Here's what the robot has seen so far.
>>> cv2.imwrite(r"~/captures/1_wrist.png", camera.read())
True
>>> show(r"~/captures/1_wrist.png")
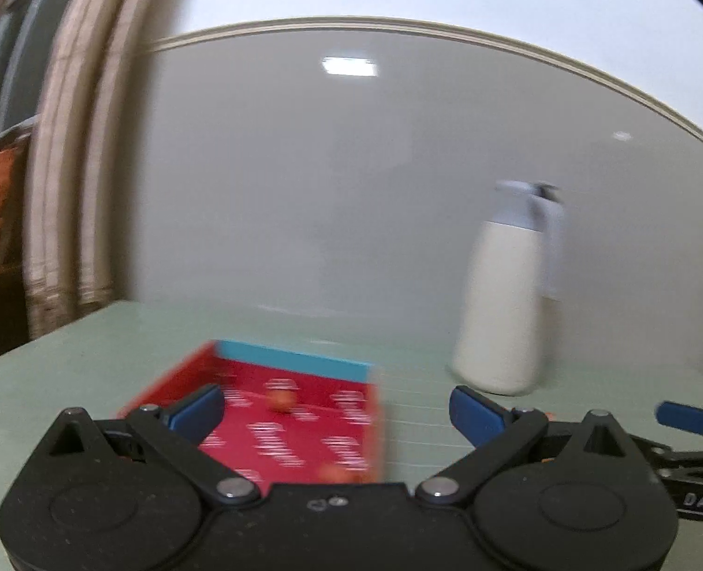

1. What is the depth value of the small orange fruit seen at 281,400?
Looks like 31.6 centimeters.
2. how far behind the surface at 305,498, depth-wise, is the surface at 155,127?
By about 50.6 centimeters.
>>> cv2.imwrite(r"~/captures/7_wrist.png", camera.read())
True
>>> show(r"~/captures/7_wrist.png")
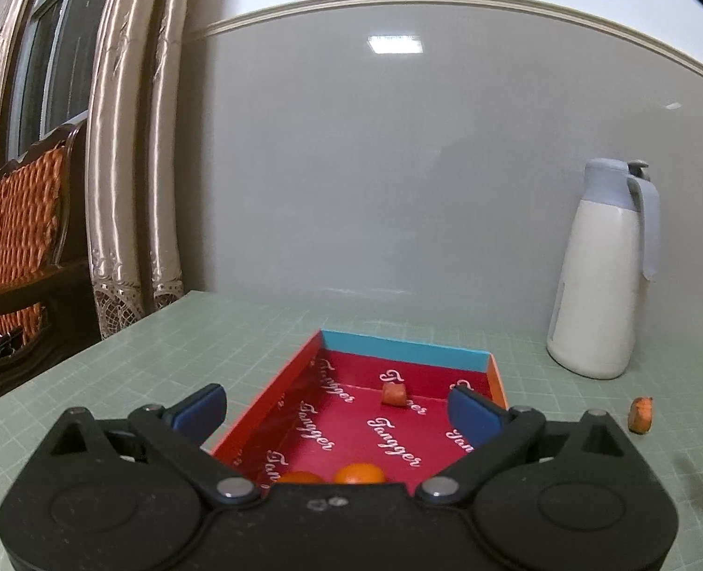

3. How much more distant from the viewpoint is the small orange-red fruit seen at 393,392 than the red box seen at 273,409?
6.2 centimeters farther.
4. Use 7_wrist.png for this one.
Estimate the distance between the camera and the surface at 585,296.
Looks like 34.2 centimeters.
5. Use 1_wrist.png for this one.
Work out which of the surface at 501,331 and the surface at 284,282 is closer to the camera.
The surface at 501,331 is nearer the lens.
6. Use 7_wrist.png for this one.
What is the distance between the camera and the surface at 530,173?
The camera is 45.4 centimeters from the surface at 530,173.
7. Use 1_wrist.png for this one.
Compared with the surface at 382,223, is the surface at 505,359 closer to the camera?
yes
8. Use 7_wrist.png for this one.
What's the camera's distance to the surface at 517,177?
Approximately 46.2 centimeters.
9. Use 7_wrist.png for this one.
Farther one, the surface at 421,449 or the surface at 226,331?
That's the surface at 226,331.
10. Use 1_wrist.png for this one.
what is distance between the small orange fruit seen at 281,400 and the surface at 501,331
Straight line: 26.8 centimeters.
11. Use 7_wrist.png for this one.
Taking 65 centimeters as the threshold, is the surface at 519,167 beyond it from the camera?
no
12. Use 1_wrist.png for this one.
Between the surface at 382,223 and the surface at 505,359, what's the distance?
Estimated: 28.0 centimeters.
